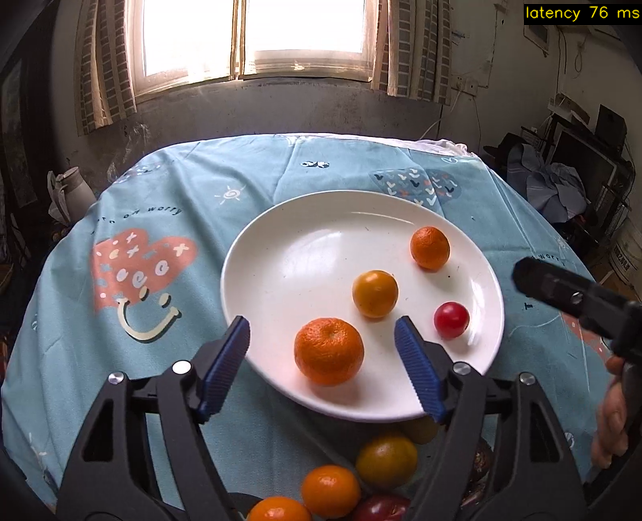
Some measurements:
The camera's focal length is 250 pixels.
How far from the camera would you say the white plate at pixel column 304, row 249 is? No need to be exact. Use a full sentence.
In this image, the depth of the white plate at pixel column 304, row 249 is roughly 257 mm.
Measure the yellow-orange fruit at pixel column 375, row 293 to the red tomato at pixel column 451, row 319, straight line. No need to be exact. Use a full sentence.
distance from the yellow-orange fruit at pixel column 375, row 293 to the red tomato at pixel column 451, row 319 is roughly 68 mm
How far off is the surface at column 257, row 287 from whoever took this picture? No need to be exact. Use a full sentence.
In this image, the depth of the surface at column 257, row 287 is roughly 213 mm.
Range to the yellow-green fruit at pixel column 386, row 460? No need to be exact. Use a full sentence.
From where the picture was taken, the yellow-green fruit at pixel column 386, row 460 is about 99 mm away.
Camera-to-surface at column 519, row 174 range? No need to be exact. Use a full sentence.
The distance from the camera to the surface at column 519, row 174 is 780 mm.
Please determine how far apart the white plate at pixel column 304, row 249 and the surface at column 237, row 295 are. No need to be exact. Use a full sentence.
The white plate at pixel column 304, row 249 and the surface at column 237, row 295 sit about 93 mm from each other.
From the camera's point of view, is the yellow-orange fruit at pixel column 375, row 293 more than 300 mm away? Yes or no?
no
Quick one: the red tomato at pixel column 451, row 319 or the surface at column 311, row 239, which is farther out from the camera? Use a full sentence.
Comparing the surface at column 311, row 239 with the red tomato at pixel column 451, row 319, the object at greater depth is the surface at column 311, row 239.
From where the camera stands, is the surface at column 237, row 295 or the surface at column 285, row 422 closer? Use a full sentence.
Of the surface at column 237, row 295 and the surface at column 285, row 422, nearest the camera position is the surface at column 285, row 422.
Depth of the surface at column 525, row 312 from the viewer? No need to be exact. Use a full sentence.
The depth of the surface at column 525, row 312 is 200 mm.
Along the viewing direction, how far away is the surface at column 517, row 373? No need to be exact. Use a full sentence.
From where the picture was taken, the surface at column 517, row 373 is about 153 mm away.
